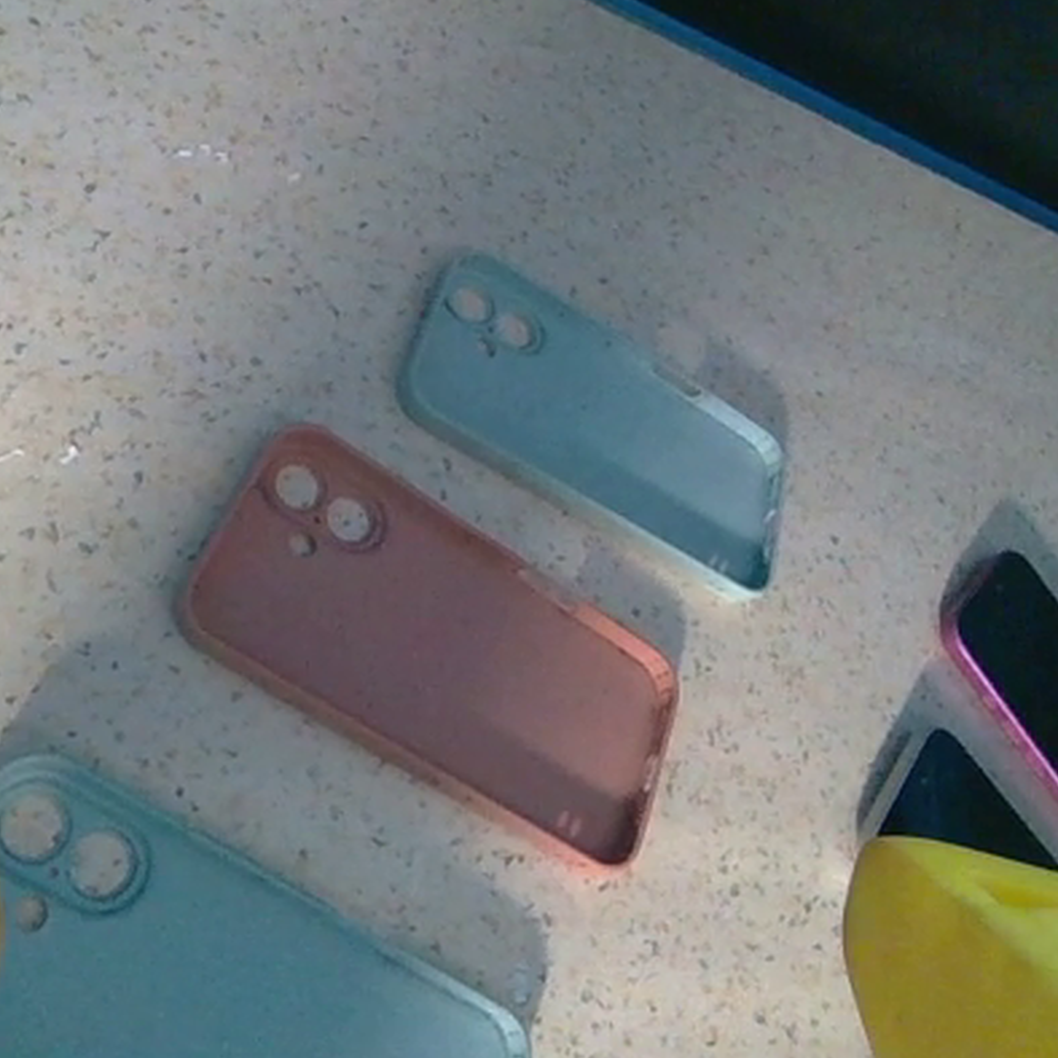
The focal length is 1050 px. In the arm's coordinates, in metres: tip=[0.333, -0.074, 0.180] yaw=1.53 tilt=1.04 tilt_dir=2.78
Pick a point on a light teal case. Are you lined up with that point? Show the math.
Light teal case: at (592, 425)
Spot straight below the gripper: (60, 990)
Gap right in the image ≈ 0.152 m
Gap up in the image ≈ 0.185 m
Image right, in the arm's axes = (cos(yaw), sin(yaw)) = (cos(1.53), sin(1.53)) = (0.041, 0.999)
Image up, in the arm's axes = (-sin(yaw), cos(yaw)) = (-0.999, 0.041)
Move = gap right × image right + gap up × image up = 0.152 × (0.041, 0.999) + 0.185 × (-0.999, 0.041) = (-0.179, 0.159) m
New position = tip + move = (0.333, -0.074) + (-0.179, 0.159) = (0.154, 0.085) m
Distance to move = √((-0.179)² + 0.159²) = 0.239 m
Lined up (within 0.02 m)? 0.239 ≥ 0.02, so no
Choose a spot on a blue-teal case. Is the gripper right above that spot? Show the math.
Blue-teal case: at (243, 994)
Spot straight below the gripper: (60, 990)
Gap right in the image ≈ 0.041 m
Gap up in the image ≈ 0.001 m
Image right, in the arm's axes = (cos(yaw), sin(yaw)) = (cos(1.53), sin(1.53)) = (0.041, 0.999)
Image up, in the arm's axes = (-sin(yaw), cos(yaw)) = (-0.999, 0.041)
Move = gap right × image right + gap up × image up = 0.041 × (0.041, 0.999) + 0.001 × (-0.999, 0.041) = (0.001, 0.041) m
New position = tip + move = (0.333, -0.074) + (0.001, 0.041) = (0.334, -0.033) m
Distance to move = √(0.001² + 0.041²) = 0.041 m
Lined up (within 0.02 m)? 0.041 ≥ 0.02, so no
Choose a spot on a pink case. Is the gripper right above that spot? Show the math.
Pink case: at (430, 645)
Spot straight below the gripper: (60, 990)
Gap right in the image ≈ 0.090 m
Gap up in the image ≈ 0.095 m
Image right, in the arm's axes = (cos(yaw), sin(yaw)) = (cos(1.53), sin(1.53)) = (0.041, 0.999)
Image up, in the arm's axes = (-sin(yaw), cos(yaw)) = (-0.999, 0.041)
Move = gap right × image right + gap up × image up = 0.090 × (0.041, 0.999) + 0.095 × (-0.999, 0.041) = (-0.091, 0.094) m
New position = tip + move = (0.333, -0.074) + (-0.091, 0.094) = (0.242, 0.020) m
Distance to move = √((-0.091)² + 0.094²) = 0.131 m
Lined up (within 0.02 m)? 0.131 ≥ 0.02, so no
